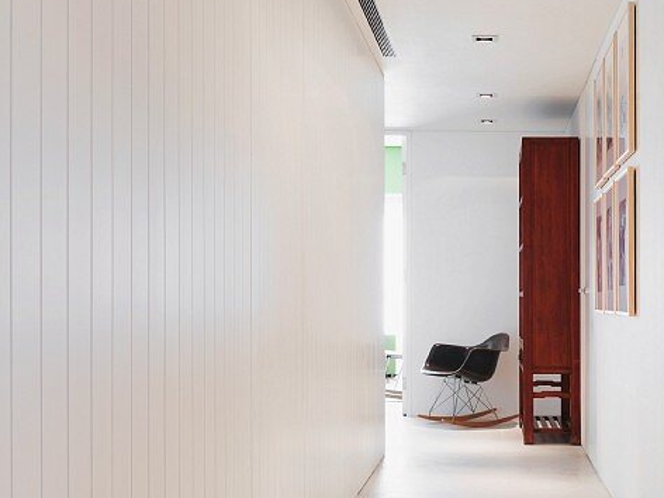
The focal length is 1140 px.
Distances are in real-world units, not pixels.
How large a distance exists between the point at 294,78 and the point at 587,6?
2289 millimetres

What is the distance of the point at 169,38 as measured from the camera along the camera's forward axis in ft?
9.22

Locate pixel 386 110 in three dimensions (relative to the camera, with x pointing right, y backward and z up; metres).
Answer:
(0.48, -9.94, 1.20)

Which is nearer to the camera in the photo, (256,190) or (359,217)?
(256,190)

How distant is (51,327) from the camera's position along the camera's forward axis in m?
2.06

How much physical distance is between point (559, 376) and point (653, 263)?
5640mm

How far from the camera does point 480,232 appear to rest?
11.0 m

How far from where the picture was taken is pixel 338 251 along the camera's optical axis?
6.01 meters

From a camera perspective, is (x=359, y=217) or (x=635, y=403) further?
(x=359, y=217)

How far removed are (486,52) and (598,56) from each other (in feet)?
2.45

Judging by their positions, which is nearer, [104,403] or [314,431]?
[104,403]

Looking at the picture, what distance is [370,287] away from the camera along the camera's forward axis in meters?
7.48

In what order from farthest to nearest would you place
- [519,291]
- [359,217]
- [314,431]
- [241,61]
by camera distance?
[519,291]
[359,217]
[314,431]
[241,61]

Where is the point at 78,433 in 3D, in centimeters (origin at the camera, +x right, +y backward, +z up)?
(-46, -218, -34)

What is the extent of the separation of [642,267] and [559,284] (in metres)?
3.70

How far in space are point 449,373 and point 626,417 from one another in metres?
4.62

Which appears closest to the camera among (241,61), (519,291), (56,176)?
(56,176)

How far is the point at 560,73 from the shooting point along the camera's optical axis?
8.13 m

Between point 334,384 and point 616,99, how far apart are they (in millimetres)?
2194

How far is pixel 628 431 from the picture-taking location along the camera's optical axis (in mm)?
5614

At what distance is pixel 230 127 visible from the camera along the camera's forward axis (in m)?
3.47

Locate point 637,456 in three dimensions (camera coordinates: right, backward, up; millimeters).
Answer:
(1435, -5223, -979)

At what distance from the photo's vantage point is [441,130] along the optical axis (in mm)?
11050
